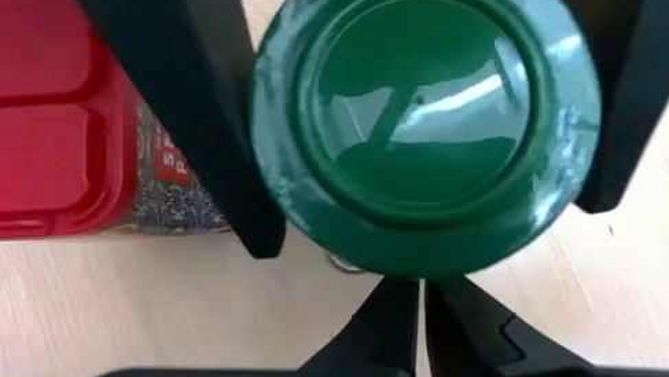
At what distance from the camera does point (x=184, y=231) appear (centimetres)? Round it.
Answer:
14 cm
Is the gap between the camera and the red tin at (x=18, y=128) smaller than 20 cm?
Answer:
Yes
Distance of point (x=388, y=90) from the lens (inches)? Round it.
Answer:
2 in
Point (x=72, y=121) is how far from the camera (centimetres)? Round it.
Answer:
9 cm
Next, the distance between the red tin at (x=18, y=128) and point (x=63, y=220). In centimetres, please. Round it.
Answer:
2 cm
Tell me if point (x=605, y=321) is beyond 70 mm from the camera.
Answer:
Yes
